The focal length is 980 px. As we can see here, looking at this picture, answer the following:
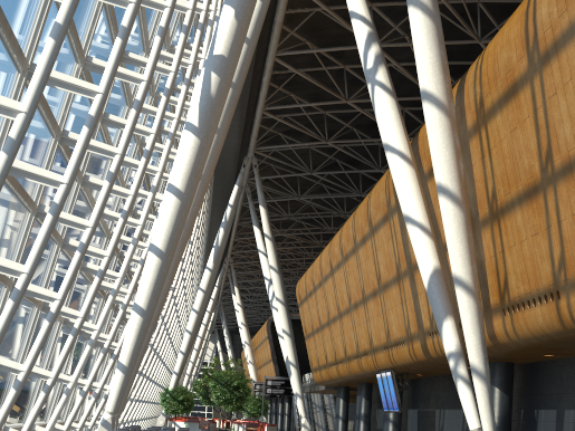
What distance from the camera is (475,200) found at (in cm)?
1888

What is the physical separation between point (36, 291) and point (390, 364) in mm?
17124

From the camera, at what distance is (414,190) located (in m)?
21.5

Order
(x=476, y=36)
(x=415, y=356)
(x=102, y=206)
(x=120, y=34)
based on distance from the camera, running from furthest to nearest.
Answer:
(x=476, y=36) → (x=415, y=356) → (x=102, y=206) → (x=120, y=34)

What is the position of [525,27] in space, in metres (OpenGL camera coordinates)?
(3.51, 2.72, -15.47)

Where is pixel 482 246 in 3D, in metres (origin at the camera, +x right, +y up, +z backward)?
(3.66, -0.60, -18.81)

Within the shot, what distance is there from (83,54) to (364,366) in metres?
21.0

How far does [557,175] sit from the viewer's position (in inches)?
588

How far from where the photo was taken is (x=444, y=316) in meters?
20.6

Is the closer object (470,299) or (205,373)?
(470,299)

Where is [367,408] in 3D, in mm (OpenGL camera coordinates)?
(3313, -7818, -39760)

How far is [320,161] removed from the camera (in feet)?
207

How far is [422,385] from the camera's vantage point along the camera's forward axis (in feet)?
106

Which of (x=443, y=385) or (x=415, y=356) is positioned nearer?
(x=415, y=356)

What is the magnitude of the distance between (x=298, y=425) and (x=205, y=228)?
1425 cm

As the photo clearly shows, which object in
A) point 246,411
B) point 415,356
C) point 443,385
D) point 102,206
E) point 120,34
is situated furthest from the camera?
point 246,411

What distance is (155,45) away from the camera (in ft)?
47.9

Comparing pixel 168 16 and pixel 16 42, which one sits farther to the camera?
pixel 168 16

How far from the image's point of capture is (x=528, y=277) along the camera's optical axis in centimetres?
1668

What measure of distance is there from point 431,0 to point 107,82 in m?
8.52

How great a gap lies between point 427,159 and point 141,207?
8.90 meters

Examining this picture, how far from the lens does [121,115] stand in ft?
64.0

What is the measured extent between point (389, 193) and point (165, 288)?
7.66m
